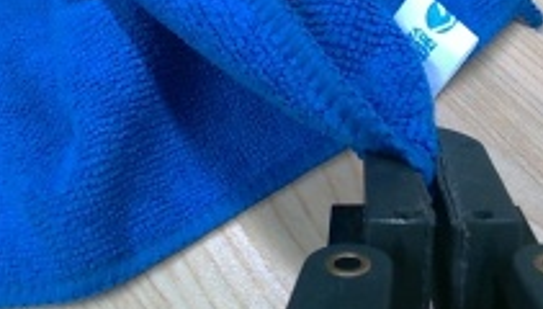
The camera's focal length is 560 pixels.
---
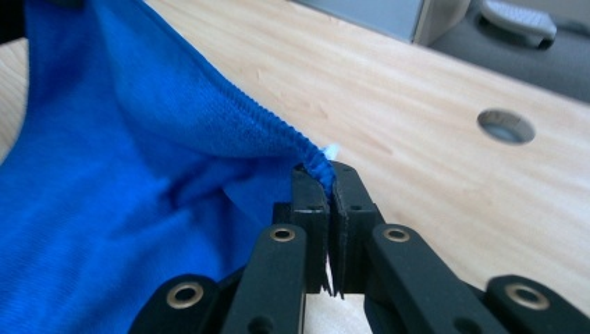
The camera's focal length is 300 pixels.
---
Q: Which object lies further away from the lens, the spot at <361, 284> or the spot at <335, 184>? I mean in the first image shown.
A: spot at <335, 184>
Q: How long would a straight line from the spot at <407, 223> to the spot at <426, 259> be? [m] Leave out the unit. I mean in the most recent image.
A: 0.170
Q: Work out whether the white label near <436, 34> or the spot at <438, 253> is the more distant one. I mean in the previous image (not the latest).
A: white label near <436, 34>
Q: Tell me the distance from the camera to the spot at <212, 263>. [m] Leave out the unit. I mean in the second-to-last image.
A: 0.142
